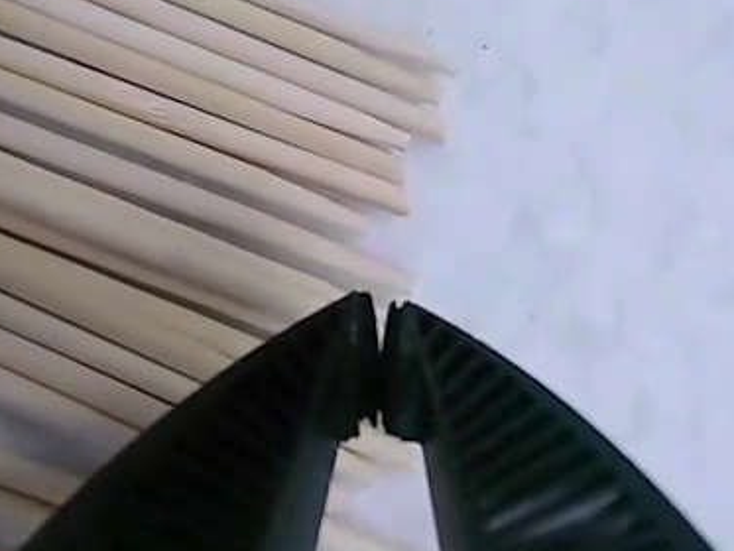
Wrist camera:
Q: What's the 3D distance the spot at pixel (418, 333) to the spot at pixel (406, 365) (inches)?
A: 0.3
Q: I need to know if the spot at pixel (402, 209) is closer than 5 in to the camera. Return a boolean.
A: false
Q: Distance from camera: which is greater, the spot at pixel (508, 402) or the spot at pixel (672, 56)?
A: spot at pixel (672, 56)
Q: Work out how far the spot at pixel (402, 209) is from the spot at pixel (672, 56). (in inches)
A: 3.1
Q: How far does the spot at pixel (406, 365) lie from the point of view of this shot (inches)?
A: 4.8
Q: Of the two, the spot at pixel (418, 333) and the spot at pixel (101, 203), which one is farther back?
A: spot at pixel (101, 203)
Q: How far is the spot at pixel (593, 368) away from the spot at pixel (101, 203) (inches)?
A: 4.0
